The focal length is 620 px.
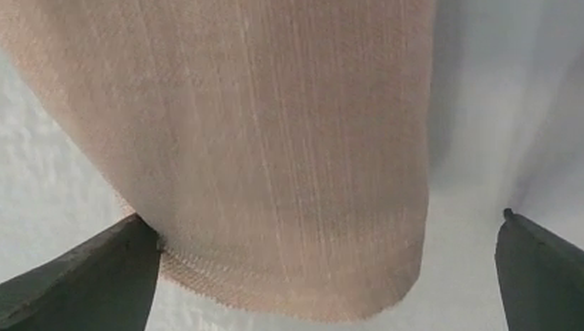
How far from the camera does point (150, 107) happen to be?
137 millimetres

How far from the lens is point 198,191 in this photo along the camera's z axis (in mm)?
147

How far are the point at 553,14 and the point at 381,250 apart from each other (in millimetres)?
69

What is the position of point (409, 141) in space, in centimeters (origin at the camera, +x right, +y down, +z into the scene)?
(2.6, -0.5, 13.6)

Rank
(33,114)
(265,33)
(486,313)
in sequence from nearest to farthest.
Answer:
(265,33)
(33,114)
(486,313)

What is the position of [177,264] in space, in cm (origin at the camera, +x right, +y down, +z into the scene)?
(-2.9, 2.6, 16.2)

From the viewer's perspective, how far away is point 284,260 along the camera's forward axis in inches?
6.09

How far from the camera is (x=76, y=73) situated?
13.5cm

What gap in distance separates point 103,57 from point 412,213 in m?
0.078

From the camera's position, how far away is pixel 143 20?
0.412ft

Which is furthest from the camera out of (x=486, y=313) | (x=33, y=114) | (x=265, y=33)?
(x=486, y=313)

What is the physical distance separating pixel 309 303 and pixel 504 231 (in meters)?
0.056

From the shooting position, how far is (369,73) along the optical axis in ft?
0.413

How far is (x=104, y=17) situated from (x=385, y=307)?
103mm

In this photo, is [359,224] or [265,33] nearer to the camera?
[265,33]

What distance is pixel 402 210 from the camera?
14.7 cm

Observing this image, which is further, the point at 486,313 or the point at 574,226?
the point at 486,313

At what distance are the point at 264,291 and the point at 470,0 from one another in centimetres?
9.0

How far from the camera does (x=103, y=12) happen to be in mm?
125

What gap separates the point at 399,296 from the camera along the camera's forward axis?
0.527ft

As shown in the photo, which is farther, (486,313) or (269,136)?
(486,313)

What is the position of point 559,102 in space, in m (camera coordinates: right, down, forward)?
(0.058, -0.014, 0.130)

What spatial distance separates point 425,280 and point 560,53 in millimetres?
72
